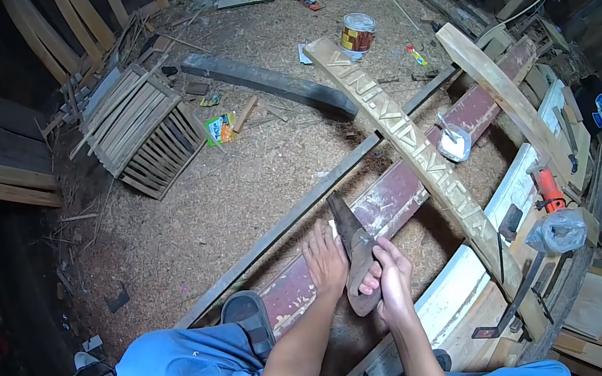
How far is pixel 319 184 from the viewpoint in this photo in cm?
66.5

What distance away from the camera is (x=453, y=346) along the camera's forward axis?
0.544m

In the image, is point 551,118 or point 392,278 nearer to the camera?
point 392,278

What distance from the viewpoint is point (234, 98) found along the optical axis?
131.4 centimetres

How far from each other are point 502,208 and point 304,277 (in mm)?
614

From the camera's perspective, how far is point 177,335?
23.4cm

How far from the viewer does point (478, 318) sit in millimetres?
555

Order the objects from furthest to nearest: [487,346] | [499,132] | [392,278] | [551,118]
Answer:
1. [499,132]
2. [551,118]
3. [487,346]
4. [392,278]

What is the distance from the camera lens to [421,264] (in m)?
0.960

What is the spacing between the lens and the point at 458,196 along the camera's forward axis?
1.923 feet

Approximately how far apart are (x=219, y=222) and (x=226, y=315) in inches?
28.51

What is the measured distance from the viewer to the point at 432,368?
272 millimetres

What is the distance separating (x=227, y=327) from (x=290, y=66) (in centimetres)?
137.4

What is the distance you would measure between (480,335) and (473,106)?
71.1cm

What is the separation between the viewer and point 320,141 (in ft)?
4.120

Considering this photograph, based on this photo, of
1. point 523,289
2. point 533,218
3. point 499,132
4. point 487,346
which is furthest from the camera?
point 499,132

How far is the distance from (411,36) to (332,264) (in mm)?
1673

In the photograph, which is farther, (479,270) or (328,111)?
(328,111)

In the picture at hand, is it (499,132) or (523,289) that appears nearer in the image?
(523,289)

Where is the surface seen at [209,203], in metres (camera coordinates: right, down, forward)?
(-0.444, 0.067, 1.217)

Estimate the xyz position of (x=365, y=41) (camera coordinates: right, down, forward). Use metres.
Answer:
(0.334, -0.838, 1.297)

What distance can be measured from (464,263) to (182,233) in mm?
1181

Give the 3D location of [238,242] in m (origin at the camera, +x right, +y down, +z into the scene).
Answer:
(-0.289, 0.244, 1.158)
